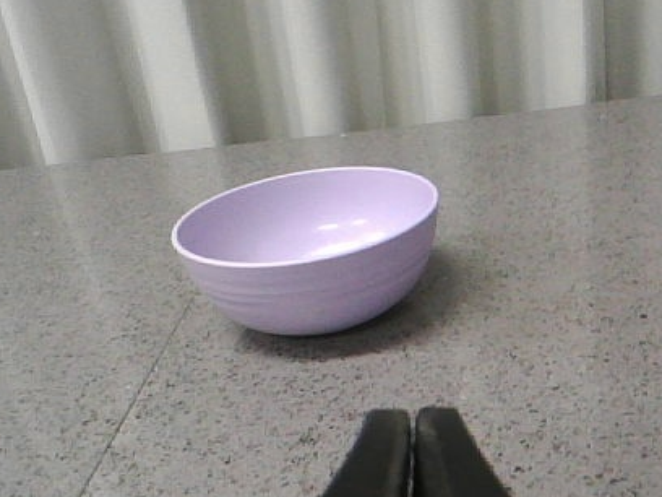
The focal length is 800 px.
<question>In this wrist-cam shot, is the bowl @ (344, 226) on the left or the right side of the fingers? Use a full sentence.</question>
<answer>Horizontally, the bowl @ (344, 226) is offset from the gripper to the left.</answer>
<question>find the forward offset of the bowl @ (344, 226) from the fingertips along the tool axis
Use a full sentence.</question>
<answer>In the pointing direction, the distance still to close between the jaws and the bowl @ (344, 226) is 339 mm.</answer>
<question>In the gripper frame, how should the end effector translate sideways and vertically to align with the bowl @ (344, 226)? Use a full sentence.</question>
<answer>The in-plane displacement from the gripper axis to the bowl @ (344, 226) amounts to 37 mm left and 74 mm down.</answer>
